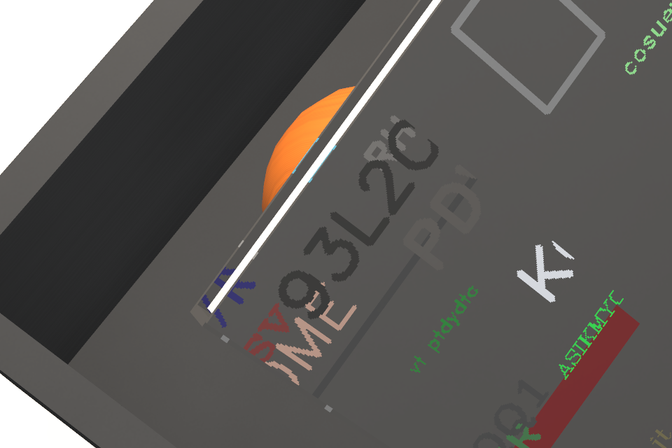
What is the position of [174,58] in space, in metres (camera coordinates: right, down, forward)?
(-0.045, -0.046, 0.352)

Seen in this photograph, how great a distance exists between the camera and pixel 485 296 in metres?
0.245

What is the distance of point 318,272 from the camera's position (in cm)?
23.2

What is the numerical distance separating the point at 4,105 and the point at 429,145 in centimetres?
27.3

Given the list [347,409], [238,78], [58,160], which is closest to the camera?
[347,409]

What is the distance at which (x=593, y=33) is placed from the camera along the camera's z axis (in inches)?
9.48

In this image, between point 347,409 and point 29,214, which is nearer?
point 347,409

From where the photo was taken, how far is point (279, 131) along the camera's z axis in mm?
459

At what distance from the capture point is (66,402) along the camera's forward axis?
0.309 meters

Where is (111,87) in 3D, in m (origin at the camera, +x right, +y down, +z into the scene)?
(-0.060, -0.037, 0.337)

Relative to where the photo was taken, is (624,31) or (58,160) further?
(58,160)

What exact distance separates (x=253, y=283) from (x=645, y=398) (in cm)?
9.0

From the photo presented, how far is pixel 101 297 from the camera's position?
1.379 ft

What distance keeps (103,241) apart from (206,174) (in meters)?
0.059

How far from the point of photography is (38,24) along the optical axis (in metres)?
0.477

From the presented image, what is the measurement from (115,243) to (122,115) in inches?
2.65

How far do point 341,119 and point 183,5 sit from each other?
122 mm

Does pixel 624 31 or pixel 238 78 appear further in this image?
pixel 238 78

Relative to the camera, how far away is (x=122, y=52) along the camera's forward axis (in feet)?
1.115

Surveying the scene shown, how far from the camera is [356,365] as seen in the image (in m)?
0.238

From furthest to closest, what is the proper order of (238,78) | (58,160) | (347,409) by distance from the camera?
1. (238,78)
2. (58,160)
3. (347,409)

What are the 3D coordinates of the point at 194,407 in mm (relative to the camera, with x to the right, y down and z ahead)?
(-48, 62, 427)

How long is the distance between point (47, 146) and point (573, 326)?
6.00 inches
